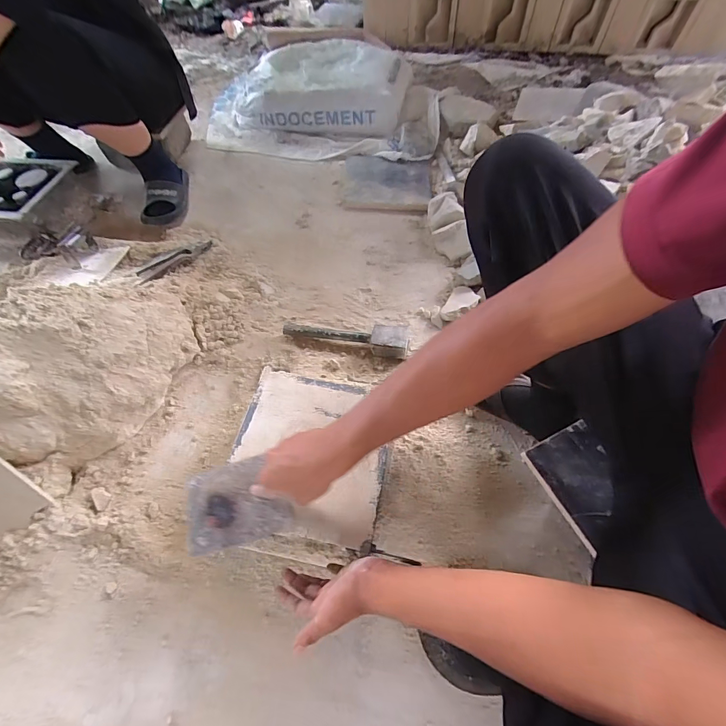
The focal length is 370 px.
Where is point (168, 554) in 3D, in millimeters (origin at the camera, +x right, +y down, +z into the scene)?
(-301, 297, 570)

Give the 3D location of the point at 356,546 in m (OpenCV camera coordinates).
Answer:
(-0.009, 0.235, 0.472)

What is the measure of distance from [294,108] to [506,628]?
1334mm

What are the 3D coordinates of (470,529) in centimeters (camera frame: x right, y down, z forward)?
(17.3, 26.8, 59.4)

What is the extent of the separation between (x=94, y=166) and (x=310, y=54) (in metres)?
0.767

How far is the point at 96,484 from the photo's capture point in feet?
2.079

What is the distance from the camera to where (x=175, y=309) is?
723mm

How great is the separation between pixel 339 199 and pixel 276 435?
0.739 m

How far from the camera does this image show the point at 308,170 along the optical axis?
3.611ft

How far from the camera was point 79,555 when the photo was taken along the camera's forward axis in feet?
1.905

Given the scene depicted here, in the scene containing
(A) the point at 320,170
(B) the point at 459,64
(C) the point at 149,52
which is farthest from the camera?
(B) the point at 459,64

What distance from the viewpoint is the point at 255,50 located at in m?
1.539

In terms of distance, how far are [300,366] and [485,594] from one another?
0.516 m

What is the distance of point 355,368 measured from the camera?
0.747 meters

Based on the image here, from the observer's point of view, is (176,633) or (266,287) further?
(266,287)

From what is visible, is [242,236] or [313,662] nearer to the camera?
[313,662]

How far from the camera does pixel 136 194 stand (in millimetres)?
1019

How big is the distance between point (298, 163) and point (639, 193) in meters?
1.071

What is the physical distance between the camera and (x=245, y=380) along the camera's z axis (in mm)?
741

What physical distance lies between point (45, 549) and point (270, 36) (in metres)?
1.492

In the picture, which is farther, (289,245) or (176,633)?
(289,245)

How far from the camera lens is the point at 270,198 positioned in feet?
3.382

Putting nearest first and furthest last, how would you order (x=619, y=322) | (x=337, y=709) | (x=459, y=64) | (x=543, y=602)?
(x=619, y=322), (x=543, y=602), (x=337, y=709), (x=459, y=64)
